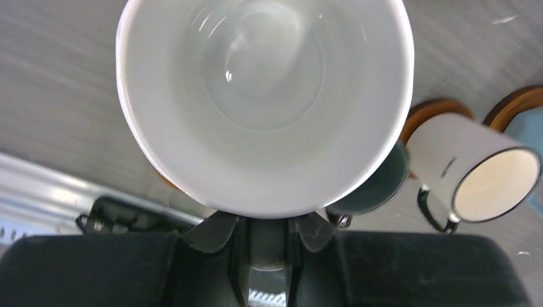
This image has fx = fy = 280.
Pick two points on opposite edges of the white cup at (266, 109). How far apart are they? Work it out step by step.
Physical size: about 9.0 cm
Opposite edges: (122, 109), (408, 109)
Size in pixels = 408 - 122 = 286 px
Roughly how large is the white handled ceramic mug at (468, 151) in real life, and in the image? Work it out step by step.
Physical size: about 11.7 cm
Opposite edges: (456, 114), (492, 218)
Size in pixels = sqrt((492 - 456)^2 + (218 - 114)^2) = 110 px
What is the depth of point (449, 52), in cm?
30.1
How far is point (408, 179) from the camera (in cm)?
38.3
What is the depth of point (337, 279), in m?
0.045
